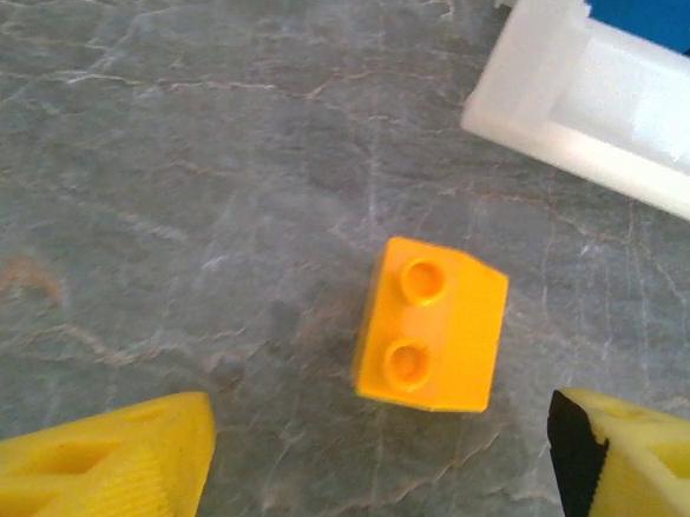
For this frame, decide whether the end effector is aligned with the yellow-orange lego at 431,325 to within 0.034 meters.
Yes
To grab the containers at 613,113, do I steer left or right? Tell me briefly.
From what I can see, right.
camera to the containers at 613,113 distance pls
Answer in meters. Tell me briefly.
0.09 meters from the camera.
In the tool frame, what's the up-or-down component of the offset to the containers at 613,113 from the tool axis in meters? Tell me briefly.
Target offset 0.06 meters up.
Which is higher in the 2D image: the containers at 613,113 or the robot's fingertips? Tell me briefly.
In the 2D image, the containers at 613,113 appears higher than the robot's fingertips.
